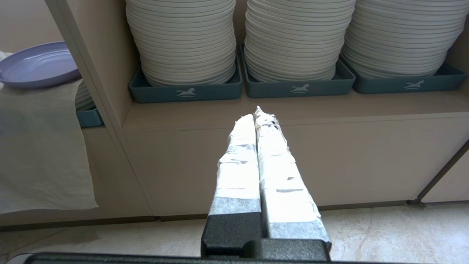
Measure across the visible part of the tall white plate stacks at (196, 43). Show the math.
Real span ~ 22.4 cm
Edges: (135, 43), (235, 43)
Apparent span = 235 - 135 = 100 px
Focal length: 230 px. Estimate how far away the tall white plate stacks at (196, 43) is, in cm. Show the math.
Depth = focal length * real span / apparent span = 230 * 22.4 / 100 = 51.5 cm
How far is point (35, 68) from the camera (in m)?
0.53
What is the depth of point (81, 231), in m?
0.74
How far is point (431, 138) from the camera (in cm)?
55.7
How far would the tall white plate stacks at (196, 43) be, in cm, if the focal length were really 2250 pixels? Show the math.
Depth = focal length * real span / apparent span = 2250 * 22.4 / 100 = 504.0 cm
